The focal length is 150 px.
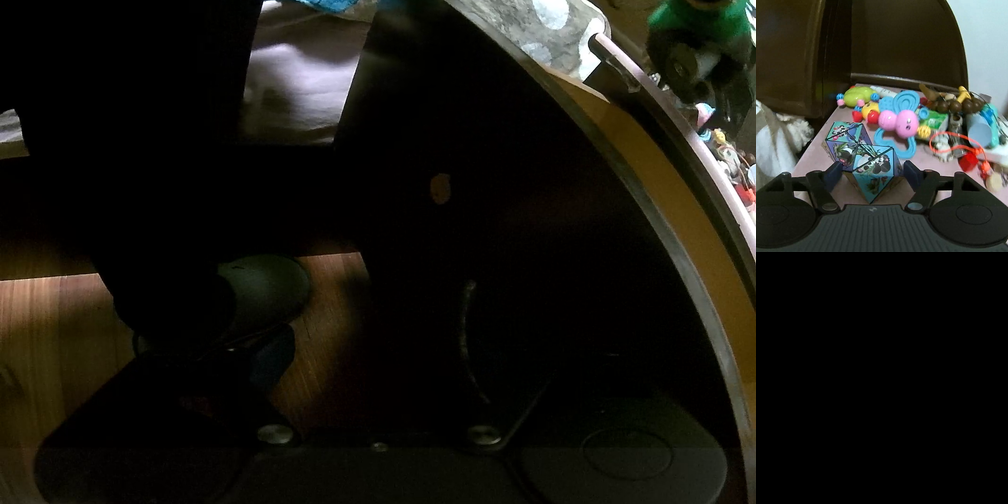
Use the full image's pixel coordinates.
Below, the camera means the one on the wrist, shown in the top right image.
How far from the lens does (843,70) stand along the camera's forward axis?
0.998 ft

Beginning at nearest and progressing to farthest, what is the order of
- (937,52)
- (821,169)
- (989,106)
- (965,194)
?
1. (965,194)
2. (821,169)
3. (989,106)
4. (937,52)

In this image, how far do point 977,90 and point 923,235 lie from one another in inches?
18.01

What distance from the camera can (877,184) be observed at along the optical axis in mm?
118

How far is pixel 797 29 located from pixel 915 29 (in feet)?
0.815

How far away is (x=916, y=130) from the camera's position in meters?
0.173

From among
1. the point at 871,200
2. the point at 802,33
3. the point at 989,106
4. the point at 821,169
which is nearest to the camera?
the point at 871,200

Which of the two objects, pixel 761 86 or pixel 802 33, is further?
pixel 761 86

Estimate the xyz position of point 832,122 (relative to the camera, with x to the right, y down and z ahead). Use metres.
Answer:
(-0.081, -0.006, 0.231)

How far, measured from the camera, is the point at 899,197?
0.136 metres

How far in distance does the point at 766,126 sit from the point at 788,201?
187mm

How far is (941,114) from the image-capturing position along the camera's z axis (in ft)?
0.653

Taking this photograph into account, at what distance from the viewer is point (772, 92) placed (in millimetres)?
217

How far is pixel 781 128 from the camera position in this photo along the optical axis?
0.196 m

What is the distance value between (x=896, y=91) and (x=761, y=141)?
308 mm

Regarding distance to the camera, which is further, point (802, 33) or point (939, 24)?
point (939, 24)

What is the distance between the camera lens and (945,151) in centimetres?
17.7

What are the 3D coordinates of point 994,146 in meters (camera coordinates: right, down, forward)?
(0.157, 0.027, 0.155)

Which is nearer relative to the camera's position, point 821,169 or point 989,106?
point 821,169

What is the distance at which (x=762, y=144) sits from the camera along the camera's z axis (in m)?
0.160

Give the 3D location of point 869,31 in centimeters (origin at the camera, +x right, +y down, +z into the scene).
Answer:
(-2.6, -22.5, 29.3)

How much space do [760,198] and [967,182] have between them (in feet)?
0.406

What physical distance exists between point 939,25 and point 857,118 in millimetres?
285
